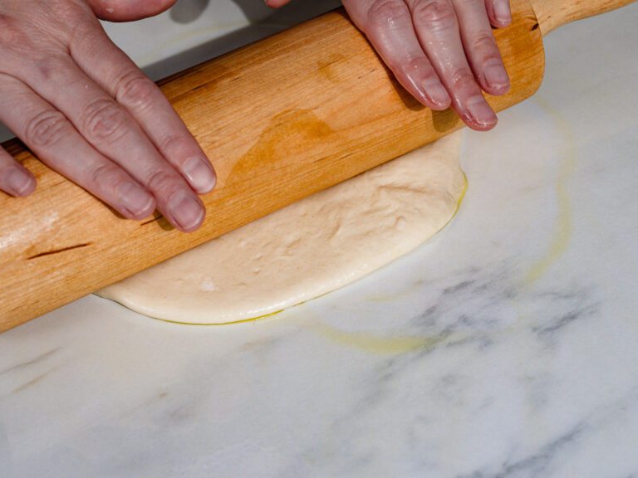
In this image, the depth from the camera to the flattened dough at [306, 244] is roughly 21.9 in.
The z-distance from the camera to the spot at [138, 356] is 20.9 in.
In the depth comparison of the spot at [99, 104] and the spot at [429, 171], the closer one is the spot at [99, 104].
